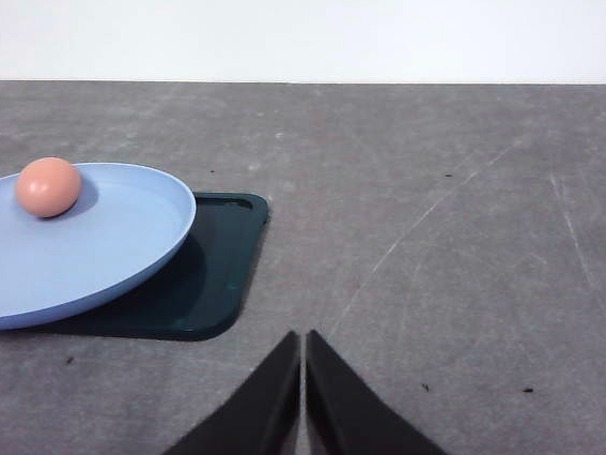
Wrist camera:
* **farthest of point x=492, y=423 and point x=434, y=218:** point x=434, y=218
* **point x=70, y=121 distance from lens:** 58.3 centimeters
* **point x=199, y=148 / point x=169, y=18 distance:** 26.6 centimeters
